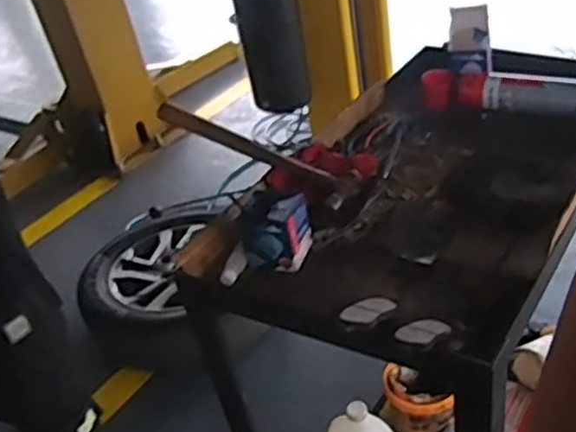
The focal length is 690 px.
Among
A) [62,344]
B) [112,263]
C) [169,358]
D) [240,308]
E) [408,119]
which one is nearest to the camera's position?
[240,308]

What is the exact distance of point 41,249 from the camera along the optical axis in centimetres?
232.0

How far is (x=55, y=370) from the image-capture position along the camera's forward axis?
1.486 meters

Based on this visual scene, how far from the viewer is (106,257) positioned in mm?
2071

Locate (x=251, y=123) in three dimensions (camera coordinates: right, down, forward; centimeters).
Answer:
(-12.9, -35.7, 289.1)

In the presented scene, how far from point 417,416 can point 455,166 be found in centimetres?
60.7

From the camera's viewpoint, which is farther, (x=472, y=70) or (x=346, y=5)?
(x=346, y=5)

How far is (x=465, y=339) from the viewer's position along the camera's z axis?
79.5cm

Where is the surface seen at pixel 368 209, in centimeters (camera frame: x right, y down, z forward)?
(12.1, -0.9, 102.9)

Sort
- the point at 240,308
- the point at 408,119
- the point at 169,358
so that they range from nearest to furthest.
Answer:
the point at 240,308 < the point at 408,119 < the point at 169,358

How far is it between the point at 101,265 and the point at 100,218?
518 mm

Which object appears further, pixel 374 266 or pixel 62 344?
pixel 62 344

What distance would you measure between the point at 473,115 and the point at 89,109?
1.832 metres

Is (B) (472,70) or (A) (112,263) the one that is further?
(A) (112,263)

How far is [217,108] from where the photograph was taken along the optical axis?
9.555 feet

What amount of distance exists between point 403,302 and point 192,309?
290 millimetres

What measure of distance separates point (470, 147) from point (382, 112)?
0.194 metres

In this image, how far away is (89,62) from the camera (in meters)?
2.650

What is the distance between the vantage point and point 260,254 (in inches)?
37.92

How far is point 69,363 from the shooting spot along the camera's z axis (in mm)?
1524

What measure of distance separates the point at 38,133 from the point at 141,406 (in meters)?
1.460

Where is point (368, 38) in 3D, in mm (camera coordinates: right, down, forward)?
(239, -500, 2052)

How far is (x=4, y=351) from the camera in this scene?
4.495ft
